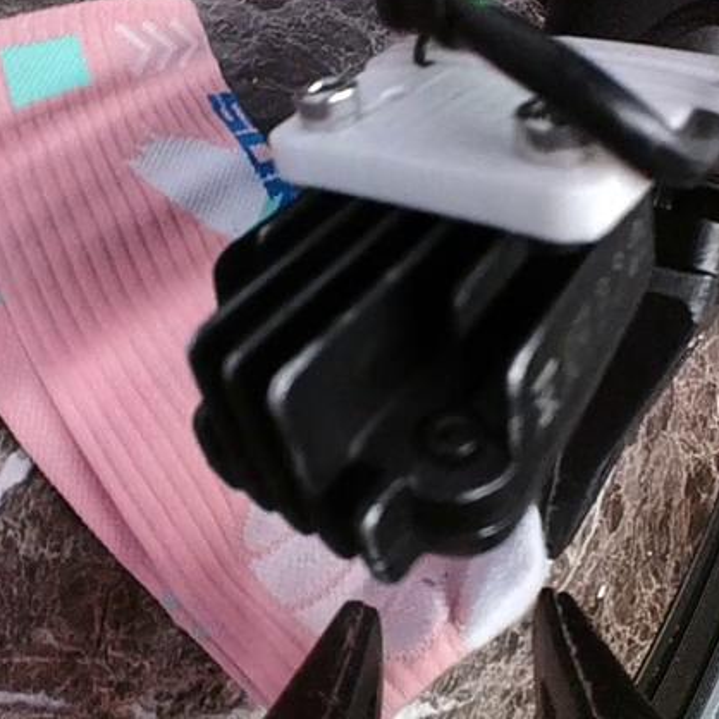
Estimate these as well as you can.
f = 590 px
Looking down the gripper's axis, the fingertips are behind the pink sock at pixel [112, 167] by 8.2 centimeters.
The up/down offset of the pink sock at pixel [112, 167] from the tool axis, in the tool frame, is 6.2 centimeters up.
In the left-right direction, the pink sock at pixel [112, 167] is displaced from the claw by 9.2 centimeters left.
